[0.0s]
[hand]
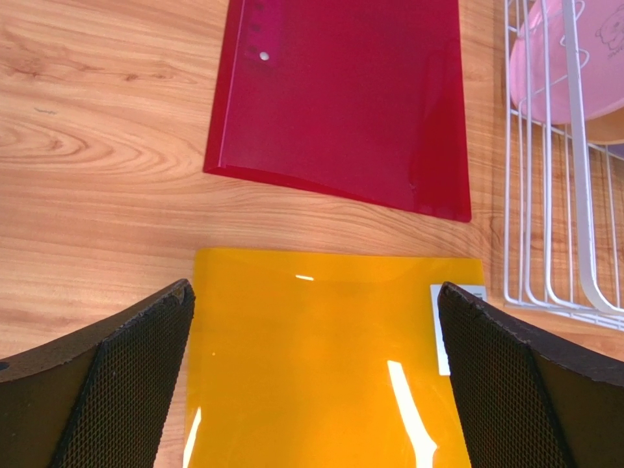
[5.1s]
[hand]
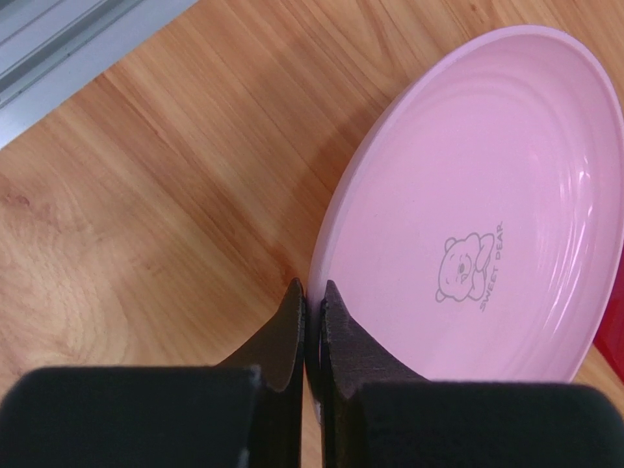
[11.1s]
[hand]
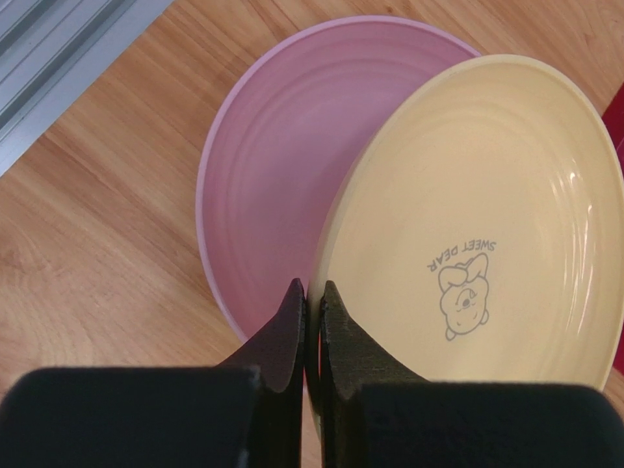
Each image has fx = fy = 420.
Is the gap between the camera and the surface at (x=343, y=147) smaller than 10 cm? no
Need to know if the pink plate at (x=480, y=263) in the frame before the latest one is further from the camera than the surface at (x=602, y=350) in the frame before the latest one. no
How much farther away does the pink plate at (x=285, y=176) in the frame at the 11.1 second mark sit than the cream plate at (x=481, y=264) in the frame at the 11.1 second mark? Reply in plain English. My estimate is 3.2 cm.
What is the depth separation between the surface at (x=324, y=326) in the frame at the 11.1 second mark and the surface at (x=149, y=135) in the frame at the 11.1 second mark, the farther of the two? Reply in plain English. 10.8 cm farther.
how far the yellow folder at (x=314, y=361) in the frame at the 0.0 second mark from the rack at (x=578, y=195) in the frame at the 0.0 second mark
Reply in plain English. Looks like 22.1 cm.
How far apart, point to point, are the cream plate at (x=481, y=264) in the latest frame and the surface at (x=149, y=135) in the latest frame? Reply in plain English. The distance is about 17.1 cm.
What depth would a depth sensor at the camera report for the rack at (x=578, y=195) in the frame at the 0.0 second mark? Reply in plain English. Roughly 29.2 cm.
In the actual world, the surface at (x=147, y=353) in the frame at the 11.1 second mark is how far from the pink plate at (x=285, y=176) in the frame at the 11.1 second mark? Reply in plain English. Roughly 11.3 cm in a straight line.
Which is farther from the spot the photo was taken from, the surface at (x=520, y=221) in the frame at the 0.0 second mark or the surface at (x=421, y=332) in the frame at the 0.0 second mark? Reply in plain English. The surface at (x=520, y=221) in the frame at the 0.0 second mark is the farther one.
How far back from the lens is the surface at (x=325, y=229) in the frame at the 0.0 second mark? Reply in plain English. The surface at (x=325, y=229) in the frame at the 0.0 second mark sits about 34.3 cm away.
